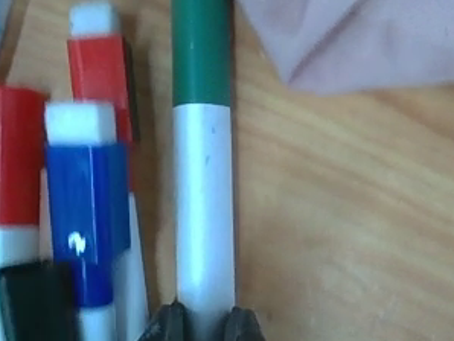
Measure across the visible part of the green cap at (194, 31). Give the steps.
True span ≈ 1.2 cm
Edge pixels: (173, 32), (231, 31)
Span in pixels = √((231 − 173)² + (32 − 31)²) = 58 px
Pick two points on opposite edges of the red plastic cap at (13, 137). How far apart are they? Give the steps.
True span ≈ 2.9 cm
Edge pixels: (10, 225), (15, 88)
Span in pixels = √((15 − 10)² + (225 − 88)²) = 137 px
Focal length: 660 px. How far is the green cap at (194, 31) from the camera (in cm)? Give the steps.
Depth = focal length × true span / span in pixels = 660 × 1.2 / 58 = 13.7 cm
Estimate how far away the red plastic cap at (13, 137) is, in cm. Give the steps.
Depth = focal length × true span / span in pixels = 660 × 2.9 / 137 = 14.0 cm
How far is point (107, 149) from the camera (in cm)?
12.8
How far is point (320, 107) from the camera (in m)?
0.149
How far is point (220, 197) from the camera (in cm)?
14.2
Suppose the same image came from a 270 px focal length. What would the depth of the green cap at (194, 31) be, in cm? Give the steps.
Depth = focal length × true span / span in pixels = 270 × 1.2 / 58 = 5.6 cm
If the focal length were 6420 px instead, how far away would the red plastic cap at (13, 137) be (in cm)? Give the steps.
Depth = focal length × true span / span in pixels = 6420 × 2.9 / 137 = 135.9 cm
